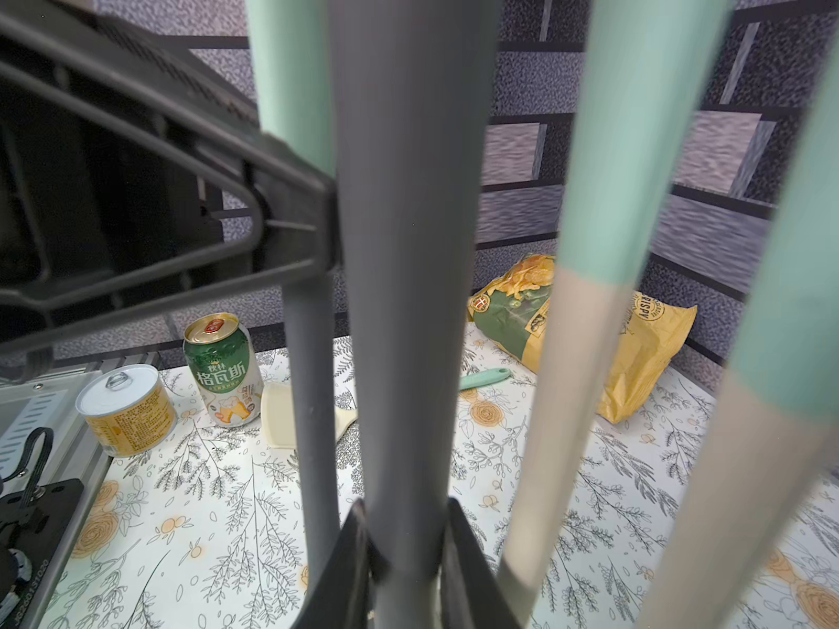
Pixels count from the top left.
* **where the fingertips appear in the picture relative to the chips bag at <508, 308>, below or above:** below
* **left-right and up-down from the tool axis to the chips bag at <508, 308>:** right by 14.4 cm / down by 11.7 cm
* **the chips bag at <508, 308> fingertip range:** 41.6 cm
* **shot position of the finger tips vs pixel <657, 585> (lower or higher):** higher
